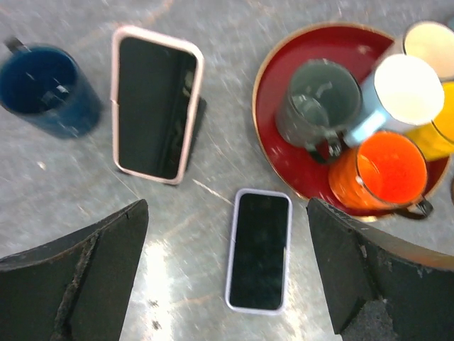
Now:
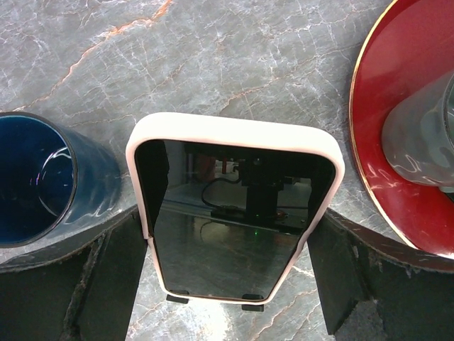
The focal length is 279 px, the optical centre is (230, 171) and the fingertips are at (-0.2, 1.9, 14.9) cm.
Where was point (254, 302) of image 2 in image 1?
[172, 180]
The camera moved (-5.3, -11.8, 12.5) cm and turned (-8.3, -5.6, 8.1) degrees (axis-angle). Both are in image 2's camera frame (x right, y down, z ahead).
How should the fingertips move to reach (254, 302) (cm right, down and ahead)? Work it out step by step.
In image 1: (172, 180)
Lens distortion: small
With the camera's turn undone = (172, 180) rotated by (8.3, 5.6, -8.1) degrees = (199, 146)
Disparity in y = 146 - 302 = -156 px
Pixels from centre = 146 - 171 = -25 px
Depth = (focal length × move down - pixels from centre × move ahead) / disparity = (279 × (-11.8) - (-25) × 12.5) / (-156) = (-3292.2 - (-312.5)) / (-156) = -2979.7 / (-156) = 19.1 cm
Right of the camera = (x - centre x) × depth / focal length = (254 - 230) × 19.1 / 279 = 1.6 cm
Down from the camera = (y - centre y) × depth / focal length = (302 - 171) × 19.1 / 279 = 9.0 cm
From the fingertips = (right, down, depth) - fingertips = (1.6, 9.0, 19.1) - (-0.2, 1.9, 14.9) = (1.8, 7.1, 4.2) cm
Between the fingers? no
